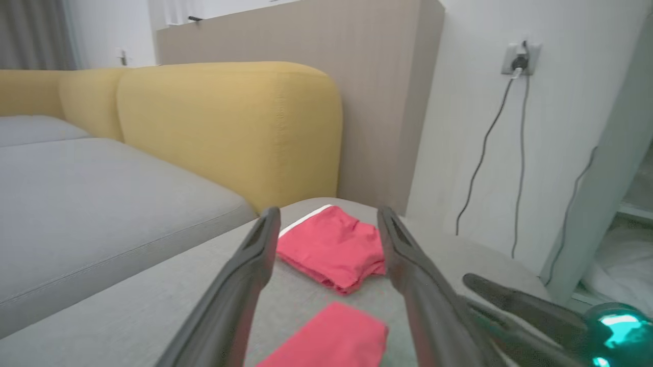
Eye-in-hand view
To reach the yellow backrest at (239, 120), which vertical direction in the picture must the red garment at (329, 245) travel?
up

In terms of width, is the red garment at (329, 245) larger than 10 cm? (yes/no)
Yes

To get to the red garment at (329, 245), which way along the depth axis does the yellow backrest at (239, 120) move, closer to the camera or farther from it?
closer

